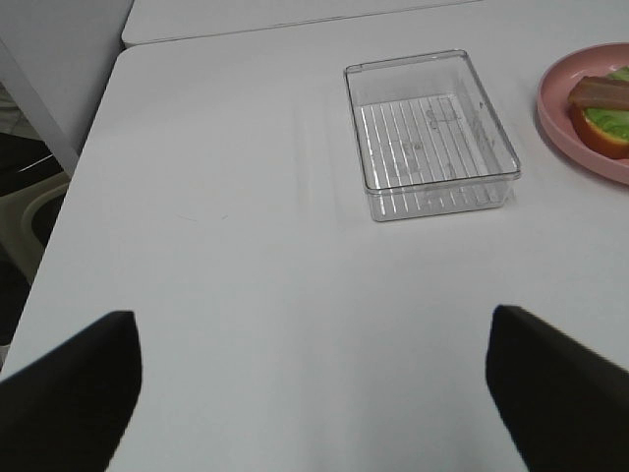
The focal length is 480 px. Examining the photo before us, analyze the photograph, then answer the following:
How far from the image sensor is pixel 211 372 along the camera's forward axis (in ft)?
1.23

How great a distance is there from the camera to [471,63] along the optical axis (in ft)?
1.64

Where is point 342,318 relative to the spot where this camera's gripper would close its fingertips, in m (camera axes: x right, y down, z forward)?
(0.024, 0.052, 0.270)

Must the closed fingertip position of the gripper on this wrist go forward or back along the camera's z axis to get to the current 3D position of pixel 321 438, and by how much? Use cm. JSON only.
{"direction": "forward", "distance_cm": 21.3}

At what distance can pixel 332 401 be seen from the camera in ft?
1.15

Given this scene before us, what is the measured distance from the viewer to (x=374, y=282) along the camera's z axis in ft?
1.34

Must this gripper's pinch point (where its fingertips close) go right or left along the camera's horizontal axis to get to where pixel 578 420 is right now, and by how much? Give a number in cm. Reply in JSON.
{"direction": "right", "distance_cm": 4.7}

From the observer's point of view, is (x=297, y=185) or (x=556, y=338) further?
(x=297, y=185)

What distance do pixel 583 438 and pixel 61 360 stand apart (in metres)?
0.09

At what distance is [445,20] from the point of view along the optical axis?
656mm

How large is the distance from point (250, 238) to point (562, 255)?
27.1 centimetres

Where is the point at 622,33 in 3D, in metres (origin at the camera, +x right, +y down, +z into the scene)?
(0.376, -0.219, 0.594)

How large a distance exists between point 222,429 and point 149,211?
233 millimetres

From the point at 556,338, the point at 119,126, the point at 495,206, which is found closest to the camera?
the point at 556,338

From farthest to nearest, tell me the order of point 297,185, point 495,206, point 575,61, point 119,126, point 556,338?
point 119,126 > point 575,61 > point 297,185 > point 495,206 > point 556,338

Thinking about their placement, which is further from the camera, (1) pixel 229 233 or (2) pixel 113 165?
(2) pixel 113 165

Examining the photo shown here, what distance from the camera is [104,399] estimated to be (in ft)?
0.33

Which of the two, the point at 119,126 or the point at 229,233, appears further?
the point at 119,126

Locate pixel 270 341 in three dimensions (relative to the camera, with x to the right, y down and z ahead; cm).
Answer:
(-3.3, 10.1, 38.4)

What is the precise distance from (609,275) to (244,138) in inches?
14.81

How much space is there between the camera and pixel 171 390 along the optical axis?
1.208 feet

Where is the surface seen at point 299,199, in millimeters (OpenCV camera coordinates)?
(-13, -15, 479)

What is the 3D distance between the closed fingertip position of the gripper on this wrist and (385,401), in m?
0.25

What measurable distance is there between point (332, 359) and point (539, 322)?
277 millimetres

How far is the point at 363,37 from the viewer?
0.65 metres

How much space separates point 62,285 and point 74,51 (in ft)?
0.99

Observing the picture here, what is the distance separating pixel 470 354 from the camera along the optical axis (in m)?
0.36
